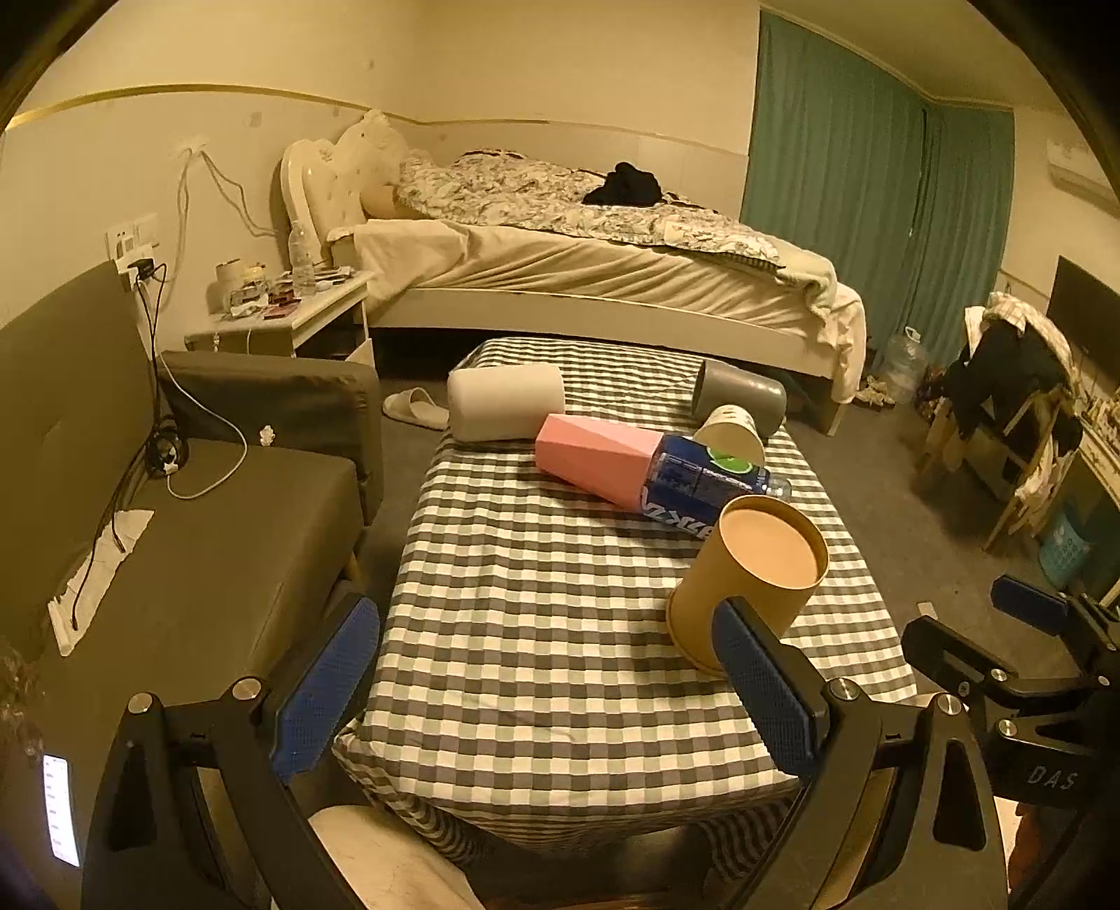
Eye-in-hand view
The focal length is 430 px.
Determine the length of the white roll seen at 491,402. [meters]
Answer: 0.100 m
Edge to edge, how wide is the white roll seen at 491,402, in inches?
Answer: 2.6 in
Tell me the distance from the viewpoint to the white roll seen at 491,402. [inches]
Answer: 14.4 in
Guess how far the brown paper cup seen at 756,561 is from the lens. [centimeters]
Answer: 20.9 cm
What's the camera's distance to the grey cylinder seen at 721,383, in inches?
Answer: 16.6 in
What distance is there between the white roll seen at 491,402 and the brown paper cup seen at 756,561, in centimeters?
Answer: 24.8 cm
